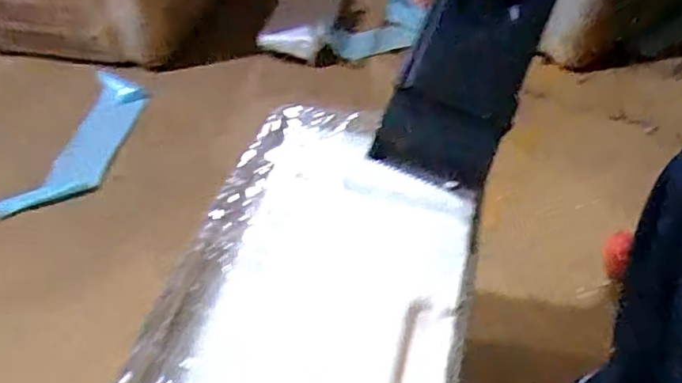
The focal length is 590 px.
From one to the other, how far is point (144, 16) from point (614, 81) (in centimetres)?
78.1

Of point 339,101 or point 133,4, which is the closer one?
point 133,4

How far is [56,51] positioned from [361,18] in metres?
0.550

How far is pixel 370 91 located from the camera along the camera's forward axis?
113.1 centimetres

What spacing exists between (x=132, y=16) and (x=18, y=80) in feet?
0.805

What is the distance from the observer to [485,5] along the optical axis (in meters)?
0.288

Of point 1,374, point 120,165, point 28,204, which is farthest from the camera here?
point 120,165

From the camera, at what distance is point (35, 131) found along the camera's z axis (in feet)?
3.533

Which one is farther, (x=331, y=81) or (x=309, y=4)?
(x=309, y=4)

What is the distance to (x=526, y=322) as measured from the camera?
66.1cm

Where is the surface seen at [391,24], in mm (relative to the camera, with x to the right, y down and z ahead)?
(98, -327, 1164)

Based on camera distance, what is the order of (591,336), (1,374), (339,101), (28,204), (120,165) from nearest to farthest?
(1,374)
(591,336)
(28,204)
(120,165)
(339,101)

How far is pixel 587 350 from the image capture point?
64.5 centimetres

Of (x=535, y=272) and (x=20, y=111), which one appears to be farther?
(x=20, y=111)

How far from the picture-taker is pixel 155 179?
85.2 cm

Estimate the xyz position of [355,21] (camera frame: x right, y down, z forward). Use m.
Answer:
(0.028, -0.323, 1.130)

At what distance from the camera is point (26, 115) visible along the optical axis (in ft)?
3.569

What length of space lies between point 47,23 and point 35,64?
0.097 m

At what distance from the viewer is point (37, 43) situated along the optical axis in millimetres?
994

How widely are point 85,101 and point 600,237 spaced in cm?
88.4

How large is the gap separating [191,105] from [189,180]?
155 millimetres

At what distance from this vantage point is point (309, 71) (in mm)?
1060

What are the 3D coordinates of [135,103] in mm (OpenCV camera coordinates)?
(-318, -136, 912)
